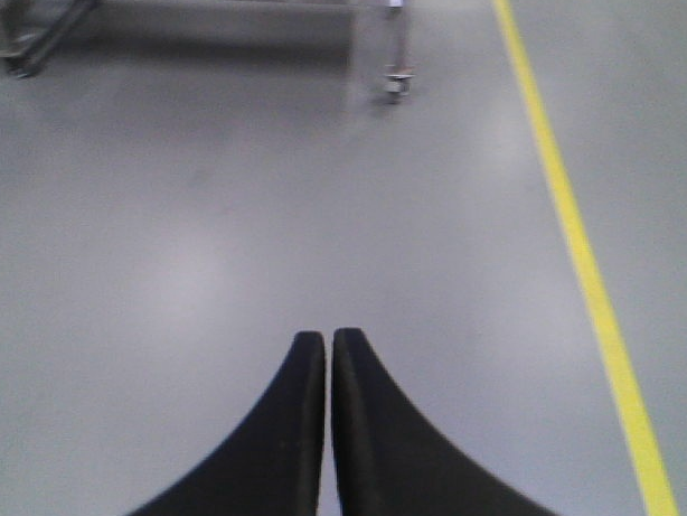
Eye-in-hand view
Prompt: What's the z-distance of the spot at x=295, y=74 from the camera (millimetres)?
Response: Roughly 2026 millimetres

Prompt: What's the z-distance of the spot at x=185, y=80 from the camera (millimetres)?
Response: Roughly 1980 millimetres

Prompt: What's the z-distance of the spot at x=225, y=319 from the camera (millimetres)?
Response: Roughly 1302 millimetres

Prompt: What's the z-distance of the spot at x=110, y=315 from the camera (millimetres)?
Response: Roughly 1299 millimetres

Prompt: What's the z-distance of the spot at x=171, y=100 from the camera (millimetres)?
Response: Roughly 1893 millimetres

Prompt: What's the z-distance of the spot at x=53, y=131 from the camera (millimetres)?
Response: Roughly 1758 millimetres

